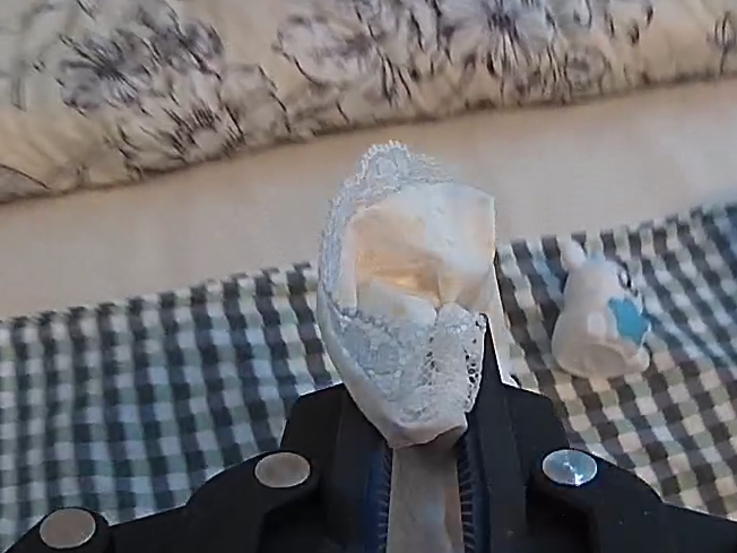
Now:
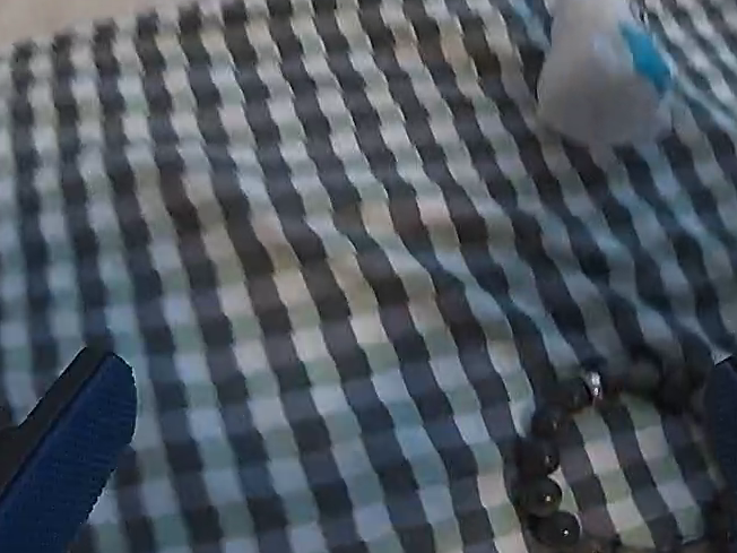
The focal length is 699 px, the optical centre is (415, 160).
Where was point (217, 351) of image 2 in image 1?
hidden
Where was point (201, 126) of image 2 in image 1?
[311, 369]
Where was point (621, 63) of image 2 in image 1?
[608, 331]
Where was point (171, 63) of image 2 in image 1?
[284, 319]
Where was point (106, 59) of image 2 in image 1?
[235, 313]
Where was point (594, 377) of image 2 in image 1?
hidden
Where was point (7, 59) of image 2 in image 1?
[154, 306]
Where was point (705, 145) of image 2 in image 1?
[677, 372]
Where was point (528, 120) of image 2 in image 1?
[546, 360]
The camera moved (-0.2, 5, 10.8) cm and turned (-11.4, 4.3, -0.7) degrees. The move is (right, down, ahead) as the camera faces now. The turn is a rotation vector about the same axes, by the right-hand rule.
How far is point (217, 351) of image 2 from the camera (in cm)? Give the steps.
Same point in image 1: hidden, so can't triangulate
Depth by eye ≈ 20.2 cm
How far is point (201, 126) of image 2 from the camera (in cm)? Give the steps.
Same point in image 1: (311, 369)
Lens distortion: too large to triangulate
Depth by eye ≈ 25.3 cm
